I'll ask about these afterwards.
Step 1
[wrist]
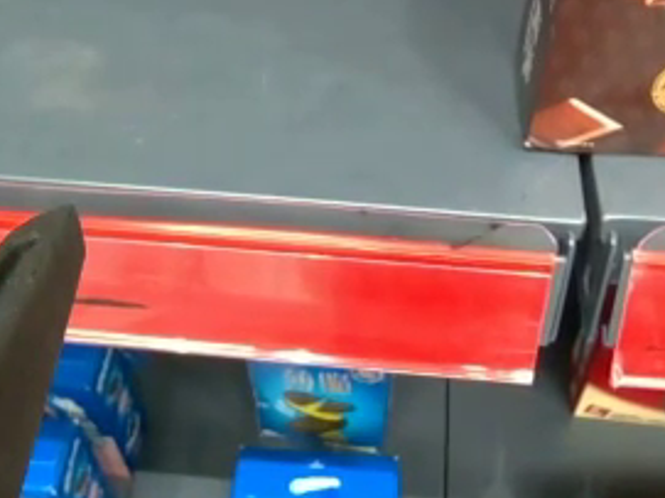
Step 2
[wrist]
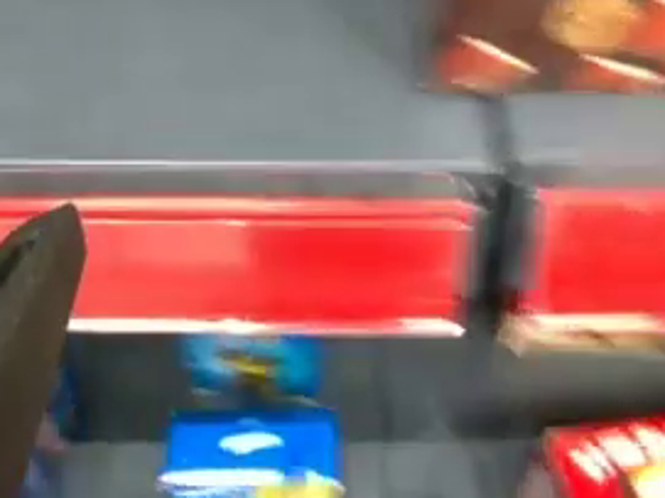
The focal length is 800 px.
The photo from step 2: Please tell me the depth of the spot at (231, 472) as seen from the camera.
~18.1 in.

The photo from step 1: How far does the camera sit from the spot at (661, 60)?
~8.2 in.

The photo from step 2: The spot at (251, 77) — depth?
~9.3 in.

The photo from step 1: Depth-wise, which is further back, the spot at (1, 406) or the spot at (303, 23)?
The spot at (303, 23).

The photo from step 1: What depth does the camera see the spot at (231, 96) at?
~10.1 in.

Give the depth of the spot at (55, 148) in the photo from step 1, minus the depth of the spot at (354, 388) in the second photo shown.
-14.9 in.

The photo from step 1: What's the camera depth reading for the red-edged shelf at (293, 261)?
~8.8 in.

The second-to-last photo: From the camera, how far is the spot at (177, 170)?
~9.3 in.

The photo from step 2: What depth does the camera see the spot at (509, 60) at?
~8.7 in.

